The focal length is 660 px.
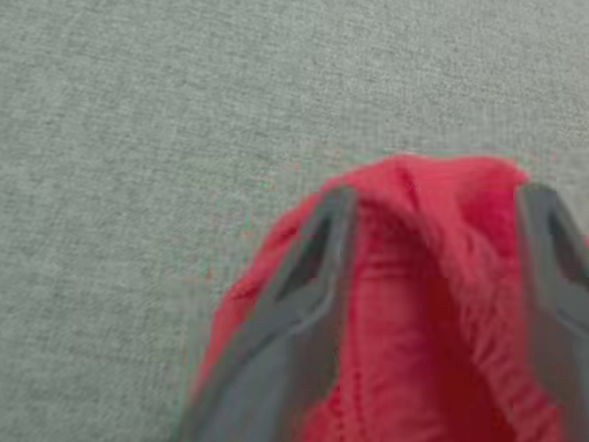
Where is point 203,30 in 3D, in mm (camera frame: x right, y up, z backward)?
(-25, 55, -192)

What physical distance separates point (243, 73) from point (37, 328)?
3.31 inches

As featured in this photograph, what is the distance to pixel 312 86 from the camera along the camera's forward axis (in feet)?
0.616

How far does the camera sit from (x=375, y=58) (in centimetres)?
19.9

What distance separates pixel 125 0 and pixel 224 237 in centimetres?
8.1

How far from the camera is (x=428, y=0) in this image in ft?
0.721

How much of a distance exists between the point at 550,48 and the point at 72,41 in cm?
15.3

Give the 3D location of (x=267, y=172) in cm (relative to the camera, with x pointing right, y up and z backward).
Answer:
(-0.6, 1.2, -17.0)

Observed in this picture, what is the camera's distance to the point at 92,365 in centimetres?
14.1

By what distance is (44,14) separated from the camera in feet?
0.609

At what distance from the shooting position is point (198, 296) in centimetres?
15.0

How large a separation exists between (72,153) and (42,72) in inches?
1.02

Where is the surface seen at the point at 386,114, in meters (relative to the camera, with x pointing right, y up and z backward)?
(0.027, 0.031, -0.187)

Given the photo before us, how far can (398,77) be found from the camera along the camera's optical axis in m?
0.196

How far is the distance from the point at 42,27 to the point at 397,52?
0.099 meters

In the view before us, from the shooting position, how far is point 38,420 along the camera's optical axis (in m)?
0.135

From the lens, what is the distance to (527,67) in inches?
8.25
